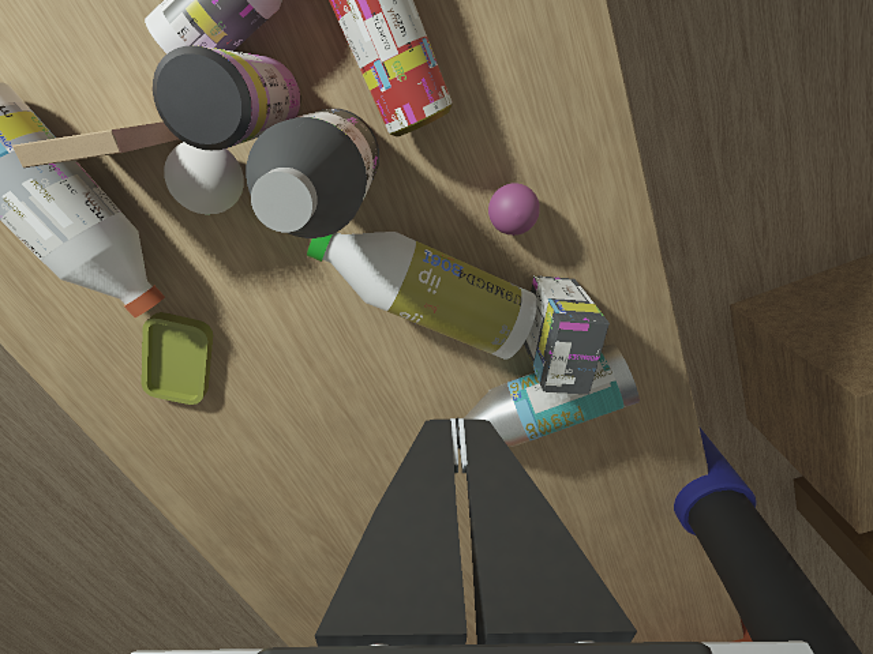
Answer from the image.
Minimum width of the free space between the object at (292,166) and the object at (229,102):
6 millimeters
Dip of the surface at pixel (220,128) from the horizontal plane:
0 degrees
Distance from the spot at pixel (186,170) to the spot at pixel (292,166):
152 millimeters
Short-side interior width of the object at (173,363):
49 millimeters
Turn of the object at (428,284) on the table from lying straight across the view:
25 degrees
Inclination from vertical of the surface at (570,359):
90 degrees
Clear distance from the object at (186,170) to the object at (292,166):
39 millimeters
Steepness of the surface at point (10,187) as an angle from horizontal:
14 degrees
